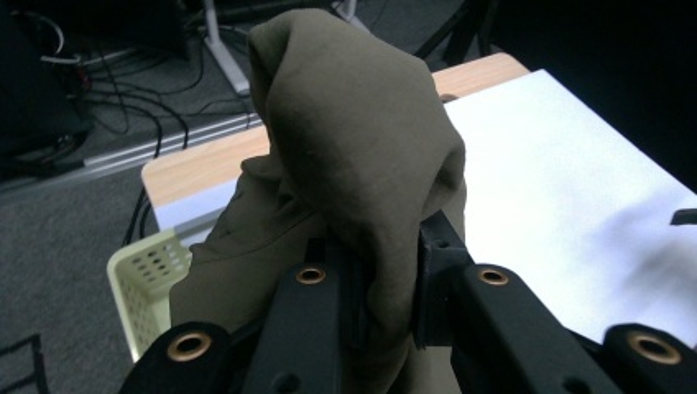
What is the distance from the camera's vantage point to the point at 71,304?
1.061 m

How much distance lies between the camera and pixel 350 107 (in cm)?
7.6

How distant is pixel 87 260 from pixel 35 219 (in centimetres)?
25.1

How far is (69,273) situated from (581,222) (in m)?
1.369

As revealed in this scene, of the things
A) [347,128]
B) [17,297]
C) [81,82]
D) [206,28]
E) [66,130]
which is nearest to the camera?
[347,128]

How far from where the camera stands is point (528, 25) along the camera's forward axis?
4.913 feet

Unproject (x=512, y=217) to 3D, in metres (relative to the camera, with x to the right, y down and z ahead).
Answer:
(0.252, 0.031, 0.550)

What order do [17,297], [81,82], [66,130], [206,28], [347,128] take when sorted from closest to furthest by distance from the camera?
[347,128]
[17,297]
[66,130]
[81,82]
[206,28]

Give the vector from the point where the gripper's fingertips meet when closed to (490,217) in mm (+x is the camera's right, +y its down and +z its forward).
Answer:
(207, 23, 431)

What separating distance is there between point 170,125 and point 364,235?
1.544 meters

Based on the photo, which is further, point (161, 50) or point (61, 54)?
point (161, 50)

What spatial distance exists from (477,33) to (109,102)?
1641 millimetres

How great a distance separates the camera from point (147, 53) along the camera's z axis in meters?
1.621

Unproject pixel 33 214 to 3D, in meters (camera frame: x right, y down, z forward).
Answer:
(-1.058, 0.057, 1.188)

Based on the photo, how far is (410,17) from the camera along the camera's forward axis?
80.69 inches

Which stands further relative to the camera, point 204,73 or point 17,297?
point 204,73

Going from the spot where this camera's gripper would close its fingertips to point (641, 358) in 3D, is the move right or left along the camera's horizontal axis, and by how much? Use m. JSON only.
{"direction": "right", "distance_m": 0.035}

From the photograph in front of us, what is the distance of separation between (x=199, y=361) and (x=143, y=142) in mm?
1525

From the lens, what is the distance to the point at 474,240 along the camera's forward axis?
20.40 inches

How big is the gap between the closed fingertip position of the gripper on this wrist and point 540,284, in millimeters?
474

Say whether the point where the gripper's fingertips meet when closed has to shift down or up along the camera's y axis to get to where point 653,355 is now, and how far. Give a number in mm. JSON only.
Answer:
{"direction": "down", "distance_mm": 17}

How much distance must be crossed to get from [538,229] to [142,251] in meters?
0.533

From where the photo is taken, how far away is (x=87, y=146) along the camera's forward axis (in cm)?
131.0

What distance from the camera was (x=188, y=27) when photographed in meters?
1.722

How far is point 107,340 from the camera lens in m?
1.024

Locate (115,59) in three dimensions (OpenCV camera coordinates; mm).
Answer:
(-1036, -613, 1574)

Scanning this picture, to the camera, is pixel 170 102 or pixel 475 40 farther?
pixel 475 40
